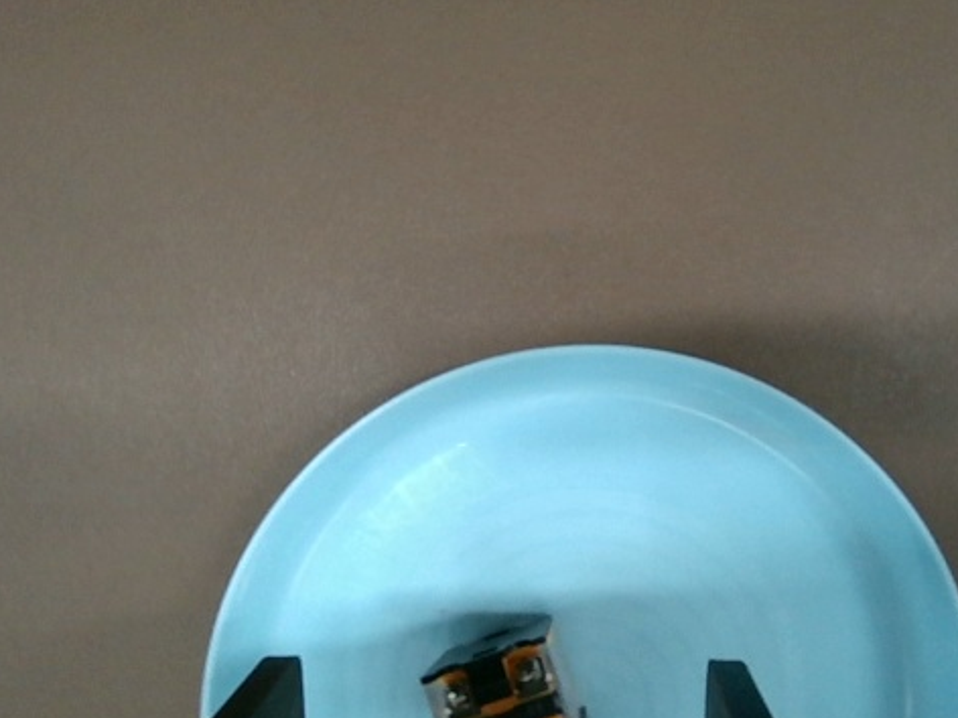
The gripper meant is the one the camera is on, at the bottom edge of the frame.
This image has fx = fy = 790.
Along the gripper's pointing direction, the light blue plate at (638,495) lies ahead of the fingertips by 3.9cm.
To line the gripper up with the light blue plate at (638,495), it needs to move 3.2cm right.
